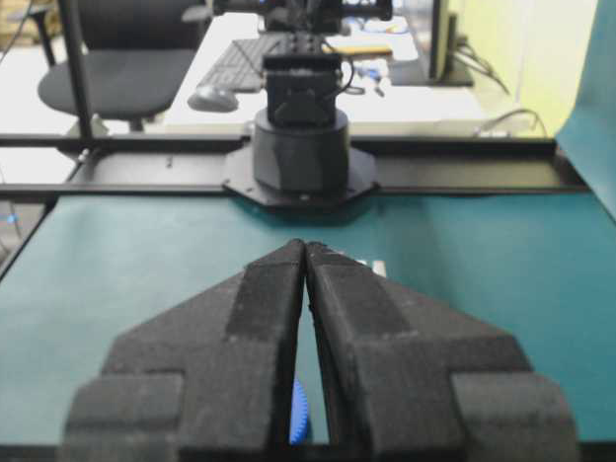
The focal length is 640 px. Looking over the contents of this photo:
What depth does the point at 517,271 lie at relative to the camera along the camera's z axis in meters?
0.610

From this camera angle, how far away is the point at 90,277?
1.946 ft

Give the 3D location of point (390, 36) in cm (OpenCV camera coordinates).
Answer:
(18.4, -43.6, 144.1)

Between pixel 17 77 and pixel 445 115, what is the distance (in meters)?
2.360

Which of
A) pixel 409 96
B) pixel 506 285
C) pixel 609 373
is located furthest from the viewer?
pixel 409 96

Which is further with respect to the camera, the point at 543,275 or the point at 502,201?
the point at 502,201

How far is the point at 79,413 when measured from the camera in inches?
3.12

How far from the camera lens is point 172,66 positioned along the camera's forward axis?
2069mm

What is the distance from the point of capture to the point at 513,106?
1.081 m

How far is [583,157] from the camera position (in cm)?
75.2

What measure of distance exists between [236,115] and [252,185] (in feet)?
1.041

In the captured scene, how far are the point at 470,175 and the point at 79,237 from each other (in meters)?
0.457

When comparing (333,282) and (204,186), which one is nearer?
(333,282)

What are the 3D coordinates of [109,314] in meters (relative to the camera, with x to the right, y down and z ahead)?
(-0.170, 0.071, 0.547)

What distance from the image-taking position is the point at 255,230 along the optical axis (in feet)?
2.203

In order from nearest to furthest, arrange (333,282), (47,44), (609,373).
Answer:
1. (333,282)
2. (609,373)
3. (47,44)

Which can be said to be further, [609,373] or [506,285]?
[506,285]

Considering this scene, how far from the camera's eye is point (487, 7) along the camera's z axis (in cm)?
128.6

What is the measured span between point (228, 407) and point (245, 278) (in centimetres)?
4.5

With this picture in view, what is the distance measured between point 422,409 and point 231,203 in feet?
2.142

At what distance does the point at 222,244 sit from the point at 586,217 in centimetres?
39.9

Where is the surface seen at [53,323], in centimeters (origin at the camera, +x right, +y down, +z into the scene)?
(-21.3, 7.7, 53.5)

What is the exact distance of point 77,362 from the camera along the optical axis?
495 mm
